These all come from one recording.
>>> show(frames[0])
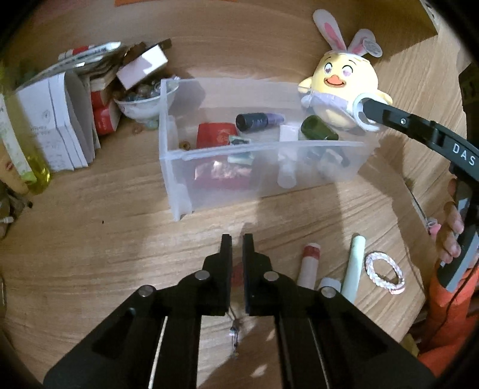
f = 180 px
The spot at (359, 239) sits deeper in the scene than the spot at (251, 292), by 92 mm.
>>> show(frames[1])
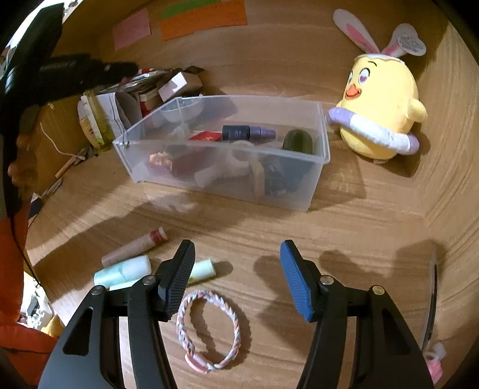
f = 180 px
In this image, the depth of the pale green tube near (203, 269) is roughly 145 mm.
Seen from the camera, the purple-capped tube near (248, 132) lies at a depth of 278 mm.
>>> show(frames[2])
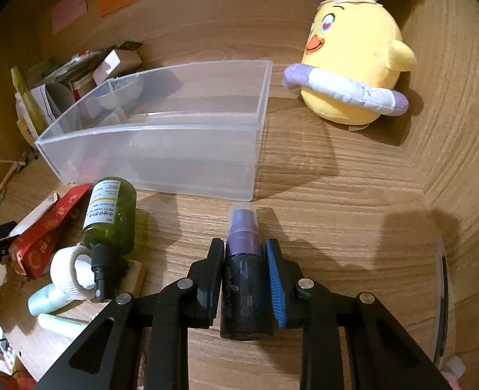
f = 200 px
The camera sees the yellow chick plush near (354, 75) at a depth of 148 mm.
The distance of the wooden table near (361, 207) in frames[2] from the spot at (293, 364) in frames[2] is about 134 mm.
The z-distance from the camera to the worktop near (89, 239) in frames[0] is 131 mm.
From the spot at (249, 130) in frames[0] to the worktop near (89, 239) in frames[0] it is 248 mm.
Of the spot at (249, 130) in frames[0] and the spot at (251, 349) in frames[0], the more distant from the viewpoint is the spot at (249, 130) in frames[0].
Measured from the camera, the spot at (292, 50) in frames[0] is 295 mm away.
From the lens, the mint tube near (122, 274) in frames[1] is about 143 mm away.
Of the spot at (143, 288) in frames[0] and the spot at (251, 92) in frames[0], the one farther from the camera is the spot at (251, 92) in frames[0].
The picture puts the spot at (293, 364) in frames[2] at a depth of 85 mm.
